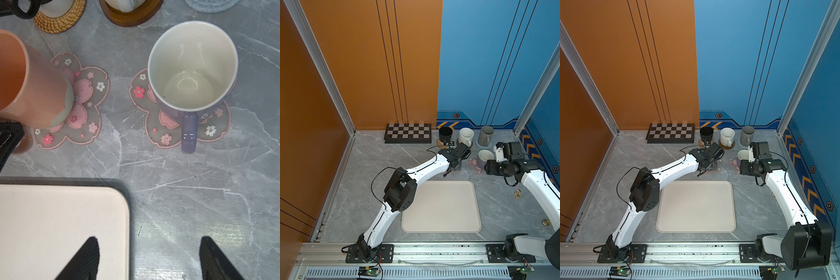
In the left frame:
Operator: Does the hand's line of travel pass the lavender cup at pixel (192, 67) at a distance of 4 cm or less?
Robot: Nope
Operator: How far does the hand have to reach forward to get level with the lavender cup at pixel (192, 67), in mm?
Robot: 200 mm forward.
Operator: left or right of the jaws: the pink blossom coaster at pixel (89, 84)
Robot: Confirmed: left.
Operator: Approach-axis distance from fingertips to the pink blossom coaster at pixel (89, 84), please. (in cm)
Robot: Around 24.0 cm to go.
